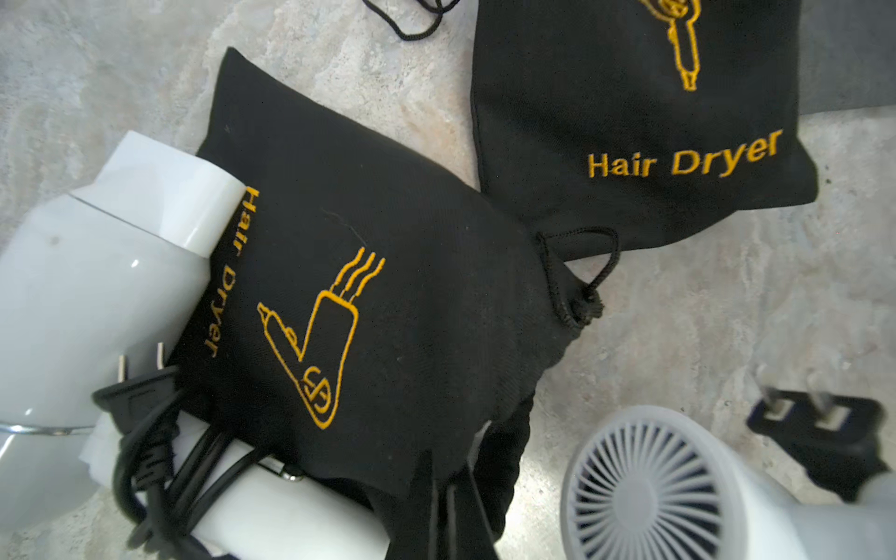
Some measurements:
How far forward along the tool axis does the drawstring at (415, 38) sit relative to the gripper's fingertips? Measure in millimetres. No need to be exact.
199 mm

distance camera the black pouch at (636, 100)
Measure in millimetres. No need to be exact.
151 mm

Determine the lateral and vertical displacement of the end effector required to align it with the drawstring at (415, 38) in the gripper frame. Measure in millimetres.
18 mm to the left, 132 mm up

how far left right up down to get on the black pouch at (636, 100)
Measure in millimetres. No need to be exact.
94 mm to the right, 94 mm up

